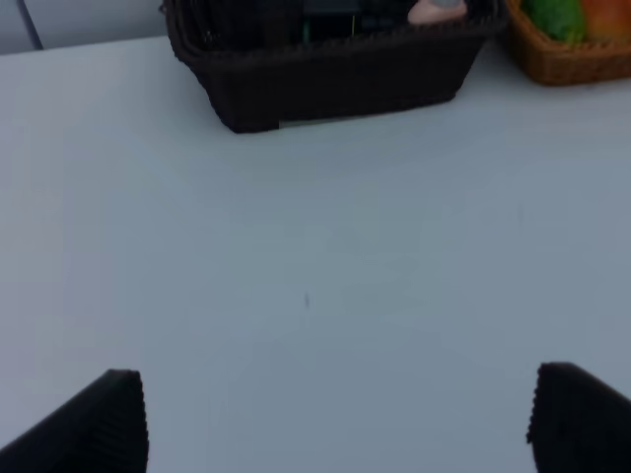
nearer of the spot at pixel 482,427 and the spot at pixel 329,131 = spot at pixel 482,427
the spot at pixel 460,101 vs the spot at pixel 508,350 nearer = spot at pixel 508,350
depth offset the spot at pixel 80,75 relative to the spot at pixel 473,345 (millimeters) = 193
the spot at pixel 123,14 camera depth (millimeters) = 698
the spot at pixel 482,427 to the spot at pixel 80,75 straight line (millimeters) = 519
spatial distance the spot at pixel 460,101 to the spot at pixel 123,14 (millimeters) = 397
